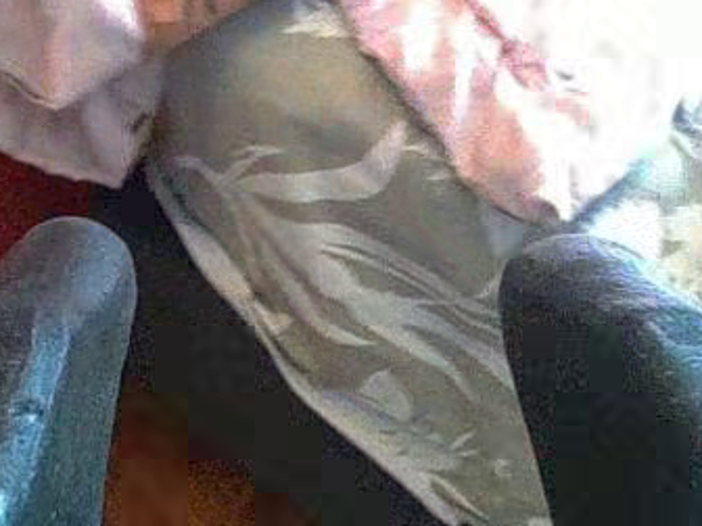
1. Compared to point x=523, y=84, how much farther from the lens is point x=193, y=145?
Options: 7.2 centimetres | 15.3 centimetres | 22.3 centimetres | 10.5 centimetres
10.5 centimetres
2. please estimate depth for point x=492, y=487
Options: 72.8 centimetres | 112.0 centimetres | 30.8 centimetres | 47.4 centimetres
47.4 centimetres
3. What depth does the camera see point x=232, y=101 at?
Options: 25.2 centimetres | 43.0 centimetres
43.0 centimetres
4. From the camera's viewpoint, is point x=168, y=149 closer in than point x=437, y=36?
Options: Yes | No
No
